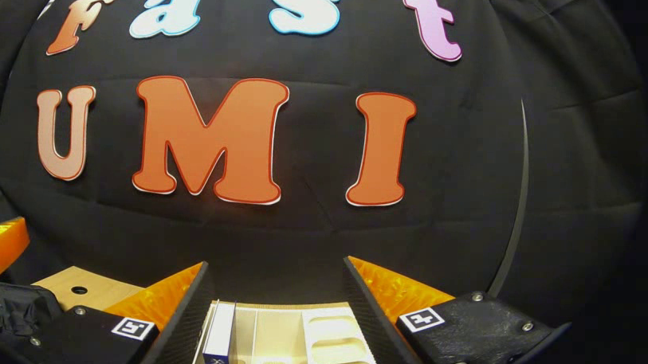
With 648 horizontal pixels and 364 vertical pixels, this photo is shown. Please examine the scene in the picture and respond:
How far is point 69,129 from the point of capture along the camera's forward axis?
1.371ft

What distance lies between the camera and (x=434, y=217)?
669mm

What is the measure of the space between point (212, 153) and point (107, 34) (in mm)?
546

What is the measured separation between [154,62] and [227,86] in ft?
0.72

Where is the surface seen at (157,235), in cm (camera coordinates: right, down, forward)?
(-41.1, 17.1, 54.1)

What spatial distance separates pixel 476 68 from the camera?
0.64 meters

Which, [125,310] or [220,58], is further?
[220,58]

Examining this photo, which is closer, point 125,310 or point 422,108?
point 125,310

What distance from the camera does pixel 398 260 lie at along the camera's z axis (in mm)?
677

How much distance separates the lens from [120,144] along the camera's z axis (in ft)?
1.54

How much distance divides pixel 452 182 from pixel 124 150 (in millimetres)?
865

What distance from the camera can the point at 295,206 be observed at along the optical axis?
0.58 m

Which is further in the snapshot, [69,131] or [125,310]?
[69,131]

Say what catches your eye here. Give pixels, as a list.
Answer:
- book [221,360]

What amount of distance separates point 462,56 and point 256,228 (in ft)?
2.69

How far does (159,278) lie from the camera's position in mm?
576

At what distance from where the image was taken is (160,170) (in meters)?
0.50

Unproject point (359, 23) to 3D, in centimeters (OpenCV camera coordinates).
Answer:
(12.0, -45.8, 54.9)
